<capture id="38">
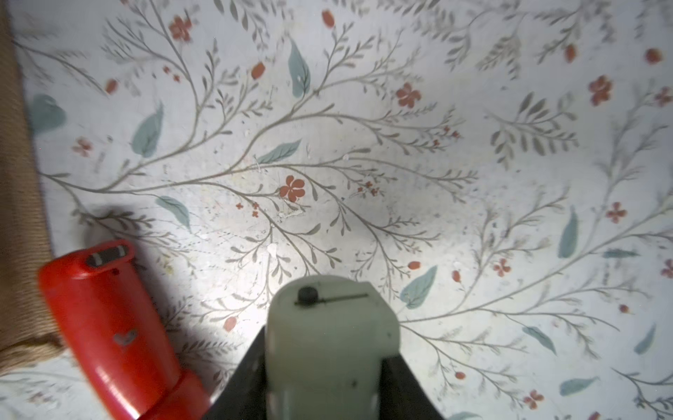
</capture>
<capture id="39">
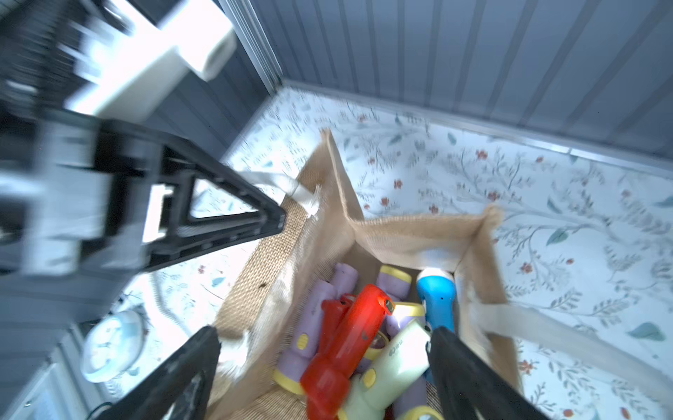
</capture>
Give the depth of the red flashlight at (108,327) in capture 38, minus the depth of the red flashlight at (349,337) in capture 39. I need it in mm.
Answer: -109 mm.
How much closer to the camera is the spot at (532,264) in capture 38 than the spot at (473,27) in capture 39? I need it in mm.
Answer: 182 mm.
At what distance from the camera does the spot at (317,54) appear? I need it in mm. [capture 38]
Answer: 142 mm.
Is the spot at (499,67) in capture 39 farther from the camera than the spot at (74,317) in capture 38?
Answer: Yep.
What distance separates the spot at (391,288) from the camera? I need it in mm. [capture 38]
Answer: 161 mm.
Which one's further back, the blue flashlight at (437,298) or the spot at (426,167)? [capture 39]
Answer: The spot at (426,167).
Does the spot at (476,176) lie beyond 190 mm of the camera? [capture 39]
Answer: Yep.
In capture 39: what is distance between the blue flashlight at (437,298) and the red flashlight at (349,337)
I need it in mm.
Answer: 118 mm.
